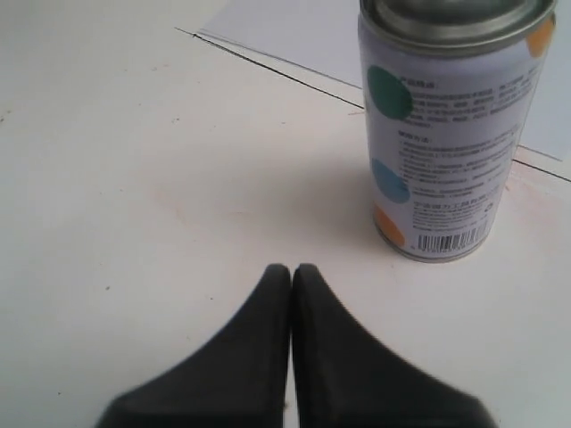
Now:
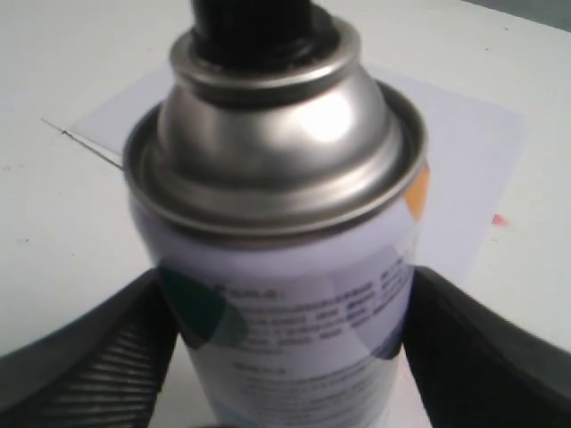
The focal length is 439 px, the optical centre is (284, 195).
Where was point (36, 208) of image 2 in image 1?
[181, 95]
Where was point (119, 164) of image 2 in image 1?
[243, 54]
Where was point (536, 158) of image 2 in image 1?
out of view
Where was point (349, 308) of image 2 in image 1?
moved
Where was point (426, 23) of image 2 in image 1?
out of view
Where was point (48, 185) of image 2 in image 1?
[188, 77]
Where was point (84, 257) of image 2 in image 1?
[224, 127]
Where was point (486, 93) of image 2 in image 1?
out of view
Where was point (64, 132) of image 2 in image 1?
[195, 35]
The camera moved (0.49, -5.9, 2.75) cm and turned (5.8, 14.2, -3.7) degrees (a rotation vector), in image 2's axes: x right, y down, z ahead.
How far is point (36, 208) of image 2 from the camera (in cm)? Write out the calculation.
Match in image 1: (181, 95)
Lens distortion: small
Corrected for the turn = (181, 95) rotated by (-5.8, -14.2, 3.7) degrees = (66, 123)
Shift in y = 123 - 208 = -85 px
Pixels from centre = 123 - 195 = -72 px
Depth = (focal length * move down - pixels from centre * move ahead) / shift = (439 * (-5.9) - (-72) * 2.75) / (-85) = (-2590.1 - (-198)) / (-85) = -2392.1 / (-85) = 28.1 cm
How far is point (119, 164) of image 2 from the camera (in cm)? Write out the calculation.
Match in image 1: (243, 54)
Lens distortion: small
Corrected for the turn = (243, 54) rotated by (-5.8, -14.2, 3.7) degrees = (139, 90)
Shift in y = 90 - 164 = -74 px
Pixels from centre = 90 - 195 = -105 px
Depth = (focal length * move down - pixels from centre * move ahead) / shift = (439 * (-5.9) - (-105) * 2.75) / (-74) = (-2590.1 - (-288.75)) / (-74) = -2301.35 / (-74) = 31.1 cm
